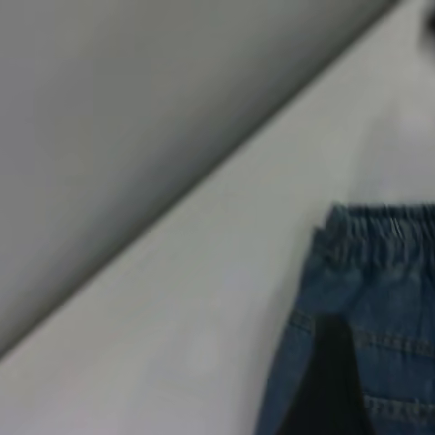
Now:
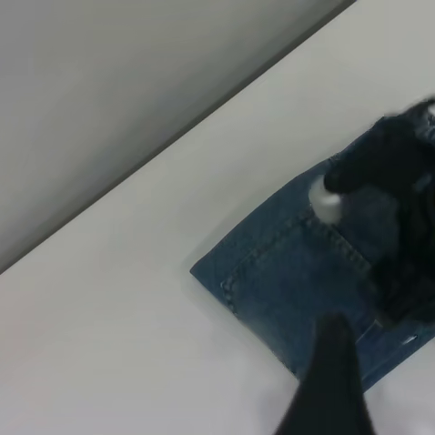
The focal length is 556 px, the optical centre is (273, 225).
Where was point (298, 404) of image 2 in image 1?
on the gripper
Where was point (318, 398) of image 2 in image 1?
on the gripper
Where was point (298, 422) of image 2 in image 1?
on the gripper
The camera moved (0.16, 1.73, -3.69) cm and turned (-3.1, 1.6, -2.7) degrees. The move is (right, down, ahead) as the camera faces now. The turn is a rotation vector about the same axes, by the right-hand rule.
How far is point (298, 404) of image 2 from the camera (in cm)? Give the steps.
Same point in image 1: it moves with the camera, so can't triangulate
Depth by eye ≈ 9.2 cm
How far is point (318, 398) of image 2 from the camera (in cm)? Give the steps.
Same point in image 1: it moves with the camera, so can't triangulate
Depth by eye ≈ 9.2 cm
